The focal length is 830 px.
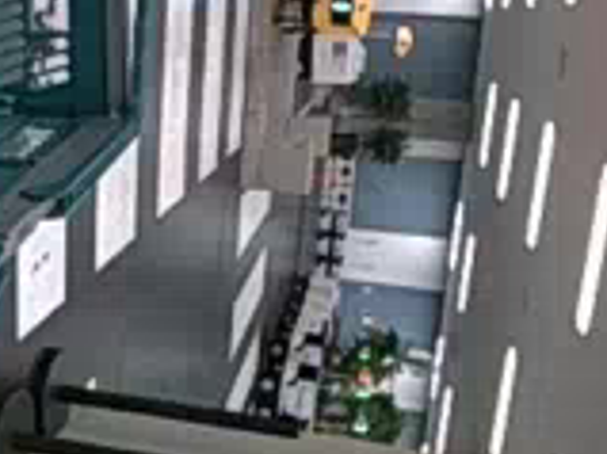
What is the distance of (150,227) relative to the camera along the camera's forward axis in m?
4.046

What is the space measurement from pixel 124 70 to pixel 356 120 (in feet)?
39.902

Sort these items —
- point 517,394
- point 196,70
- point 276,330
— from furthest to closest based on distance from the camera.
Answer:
point 276,330
point 517,394
point 196,70

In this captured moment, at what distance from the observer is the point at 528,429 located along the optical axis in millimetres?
7841

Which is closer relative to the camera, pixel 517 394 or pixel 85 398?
pixel 85 398

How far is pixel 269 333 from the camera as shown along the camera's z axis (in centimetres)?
986.5

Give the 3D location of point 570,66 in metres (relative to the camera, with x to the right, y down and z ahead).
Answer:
(2.351, -1.456, 8.058)

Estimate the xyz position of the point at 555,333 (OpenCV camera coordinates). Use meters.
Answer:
(2.036, 0.890, 7.408)

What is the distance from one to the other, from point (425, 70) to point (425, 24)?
2.124 feet

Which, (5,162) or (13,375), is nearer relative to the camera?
(5,162)

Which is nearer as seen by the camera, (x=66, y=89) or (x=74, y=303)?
(x=66, y=89)

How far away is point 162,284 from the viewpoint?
443.6 centimetres

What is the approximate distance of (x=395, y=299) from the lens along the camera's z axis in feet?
41.920

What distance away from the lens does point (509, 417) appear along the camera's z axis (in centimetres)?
858.3

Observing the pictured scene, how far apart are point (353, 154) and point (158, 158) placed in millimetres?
8761

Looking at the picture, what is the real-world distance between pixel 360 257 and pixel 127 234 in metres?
9.244

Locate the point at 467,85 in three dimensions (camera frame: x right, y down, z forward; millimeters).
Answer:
(2234, -1999, 12316)

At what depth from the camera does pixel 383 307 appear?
12.808m

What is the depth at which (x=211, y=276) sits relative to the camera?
5917 mm

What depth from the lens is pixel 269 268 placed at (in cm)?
923.7

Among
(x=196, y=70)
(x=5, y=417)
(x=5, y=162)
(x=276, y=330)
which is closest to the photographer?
(x=5, y=162)

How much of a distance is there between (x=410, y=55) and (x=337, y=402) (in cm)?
509.7

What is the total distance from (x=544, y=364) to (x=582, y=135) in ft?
6.408
